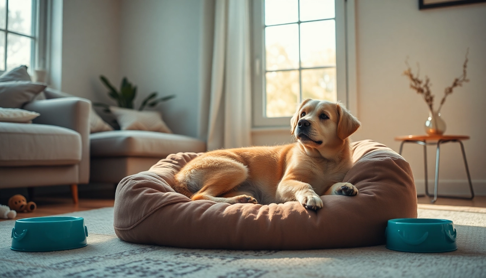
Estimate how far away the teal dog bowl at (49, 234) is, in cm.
146.0
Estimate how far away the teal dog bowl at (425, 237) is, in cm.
139.6
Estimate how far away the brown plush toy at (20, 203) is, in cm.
274.2
